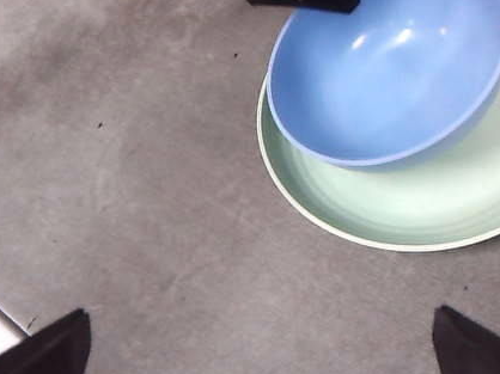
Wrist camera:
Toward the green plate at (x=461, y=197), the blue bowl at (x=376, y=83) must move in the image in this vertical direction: down.
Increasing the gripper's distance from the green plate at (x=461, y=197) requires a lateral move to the left.
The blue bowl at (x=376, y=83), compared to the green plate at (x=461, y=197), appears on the left side in the image.
